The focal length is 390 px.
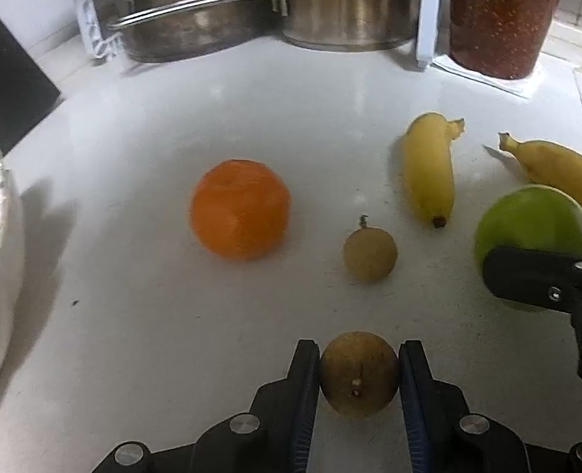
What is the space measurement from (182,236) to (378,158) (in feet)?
0.397

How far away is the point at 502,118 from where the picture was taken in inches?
9.85

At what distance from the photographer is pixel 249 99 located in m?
0.293

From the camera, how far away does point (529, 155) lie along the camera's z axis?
0.619 ft

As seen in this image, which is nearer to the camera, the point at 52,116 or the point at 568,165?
the point at 568,165

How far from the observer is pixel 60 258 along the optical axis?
0.199m

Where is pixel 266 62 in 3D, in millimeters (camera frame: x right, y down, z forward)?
(-28, -166, 346)

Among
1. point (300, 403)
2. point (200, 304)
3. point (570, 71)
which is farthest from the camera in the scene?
point (570, 71)

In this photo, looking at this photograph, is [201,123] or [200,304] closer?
[200,304]

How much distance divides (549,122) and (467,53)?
0.102 m

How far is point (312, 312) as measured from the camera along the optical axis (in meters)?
0.158

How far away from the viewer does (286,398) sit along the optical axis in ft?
0.288

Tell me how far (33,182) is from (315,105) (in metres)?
0.233

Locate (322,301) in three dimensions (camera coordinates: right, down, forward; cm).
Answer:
(1.3, 2.7, 16.1)

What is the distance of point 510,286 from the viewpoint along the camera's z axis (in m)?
0.116

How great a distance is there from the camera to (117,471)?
0.201 feet

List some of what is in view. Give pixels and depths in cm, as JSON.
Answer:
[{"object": "small brown longan", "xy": [358, 372], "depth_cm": 10.6}]

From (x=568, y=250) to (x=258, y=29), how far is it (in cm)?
39.3
